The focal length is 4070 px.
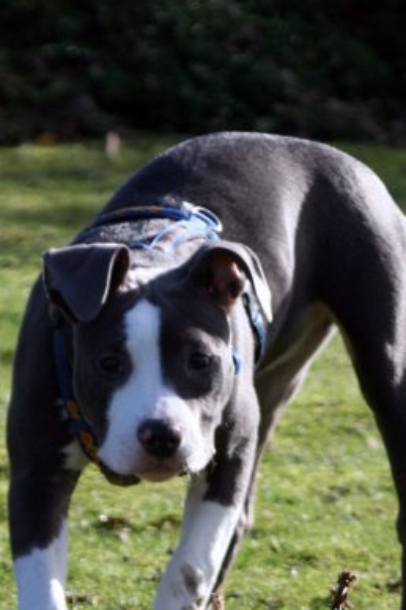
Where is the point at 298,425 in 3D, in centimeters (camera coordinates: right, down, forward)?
(47, 60, 2018)

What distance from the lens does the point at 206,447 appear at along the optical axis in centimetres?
1113

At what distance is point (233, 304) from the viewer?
1158cm

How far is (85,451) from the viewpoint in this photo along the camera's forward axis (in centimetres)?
1147

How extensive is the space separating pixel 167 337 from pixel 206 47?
81.7 feet

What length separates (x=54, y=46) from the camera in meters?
35.9

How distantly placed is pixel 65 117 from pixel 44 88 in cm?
41

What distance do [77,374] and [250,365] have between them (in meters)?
1.15

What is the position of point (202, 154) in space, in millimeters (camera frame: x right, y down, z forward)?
(-3, -482, 13072)

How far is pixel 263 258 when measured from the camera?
41.0 ft

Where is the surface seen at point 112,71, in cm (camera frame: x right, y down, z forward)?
(-79, -205, 3575)

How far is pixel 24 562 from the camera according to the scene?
11.5 meters

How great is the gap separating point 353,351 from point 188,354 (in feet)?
7.74

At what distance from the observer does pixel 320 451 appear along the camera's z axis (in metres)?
19.3

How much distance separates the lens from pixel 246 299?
11.9 meters

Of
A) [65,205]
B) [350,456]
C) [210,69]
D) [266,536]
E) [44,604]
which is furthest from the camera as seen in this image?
[210,69]

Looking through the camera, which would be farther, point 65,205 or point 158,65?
point 158,65

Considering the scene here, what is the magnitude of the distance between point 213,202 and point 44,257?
142 cm

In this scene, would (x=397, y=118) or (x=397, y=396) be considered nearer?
(x=397, y=396)

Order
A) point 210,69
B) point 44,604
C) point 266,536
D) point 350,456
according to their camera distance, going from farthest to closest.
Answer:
point 210,69, point 350,456, point 266,536, point 44,604

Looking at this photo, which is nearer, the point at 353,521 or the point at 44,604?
the point at 44,604

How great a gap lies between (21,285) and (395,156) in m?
9.46

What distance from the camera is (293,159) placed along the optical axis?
43.7ft
